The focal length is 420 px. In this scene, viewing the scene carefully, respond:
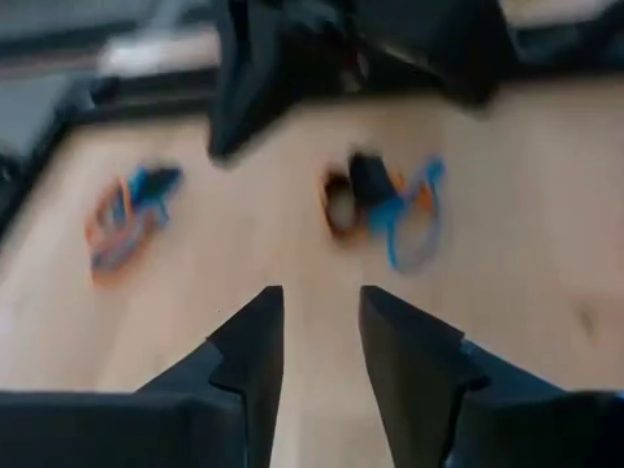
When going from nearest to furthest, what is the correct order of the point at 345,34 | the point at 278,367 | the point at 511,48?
the point at 278,367, the point at 511,48, the point at 345,34

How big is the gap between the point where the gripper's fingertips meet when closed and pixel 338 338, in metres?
0.16

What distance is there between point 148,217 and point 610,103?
14.89 inches

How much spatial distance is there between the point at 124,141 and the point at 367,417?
35.7cm

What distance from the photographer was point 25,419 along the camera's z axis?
0.110 feet

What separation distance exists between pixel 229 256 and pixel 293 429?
13.3 centimetres

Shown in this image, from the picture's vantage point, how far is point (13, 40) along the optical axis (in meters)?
2.66

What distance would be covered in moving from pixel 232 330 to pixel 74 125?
0.47m

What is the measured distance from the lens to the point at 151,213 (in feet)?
1.13

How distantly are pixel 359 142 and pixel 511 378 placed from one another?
0.32 meters

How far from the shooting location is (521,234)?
11.28 inches

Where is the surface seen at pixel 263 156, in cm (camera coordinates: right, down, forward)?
(-4.4, -6.9, 37.5)

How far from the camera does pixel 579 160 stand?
0.31 metres

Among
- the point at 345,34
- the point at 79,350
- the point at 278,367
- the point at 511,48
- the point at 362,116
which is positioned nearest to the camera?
the point at 278,367

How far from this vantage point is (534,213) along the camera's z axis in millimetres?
294

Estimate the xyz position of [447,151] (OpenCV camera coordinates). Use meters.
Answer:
(0.107, -0.065, 0.341)

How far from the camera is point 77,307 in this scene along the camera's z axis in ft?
1.02

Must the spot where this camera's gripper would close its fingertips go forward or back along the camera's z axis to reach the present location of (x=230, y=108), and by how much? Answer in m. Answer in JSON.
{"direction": "forward", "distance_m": 0.080}

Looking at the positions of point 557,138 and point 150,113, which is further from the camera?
point 150,113

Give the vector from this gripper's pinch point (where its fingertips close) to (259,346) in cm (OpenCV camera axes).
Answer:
(-1.2, -0.1, -3.9)

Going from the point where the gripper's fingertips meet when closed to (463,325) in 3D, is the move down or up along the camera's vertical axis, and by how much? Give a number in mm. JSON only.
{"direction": "down", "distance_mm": 35}

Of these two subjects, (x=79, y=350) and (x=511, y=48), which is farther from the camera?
(x=79, y=350)

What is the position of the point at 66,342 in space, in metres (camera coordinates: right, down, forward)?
(-0.179, 0.079, 0.294)

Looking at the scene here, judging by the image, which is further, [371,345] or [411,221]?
[411,221]

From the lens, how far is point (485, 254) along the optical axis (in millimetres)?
283

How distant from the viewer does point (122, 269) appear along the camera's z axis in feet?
1.07

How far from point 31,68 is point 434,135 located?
2.87 meters
